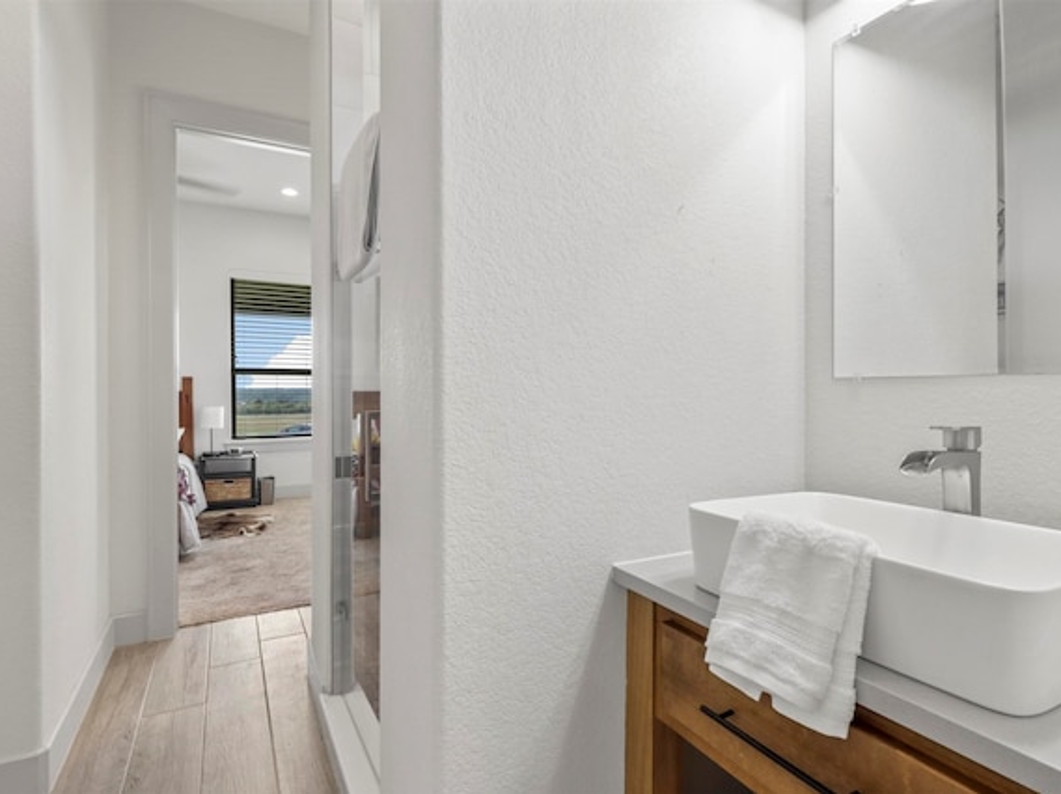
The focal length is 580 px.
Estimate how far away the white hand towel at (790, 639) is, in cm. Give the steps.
Edge pixels: (817, 521), (784, 716)
Real size ≈ 23.9 cm
Size in pixels = sqrt((817 - 784)^2 + (716 - 521)^2) = 198 px
Distance = focal length * real size / size in pixels = 580 * 23.9 / 198 = 70.0 cm
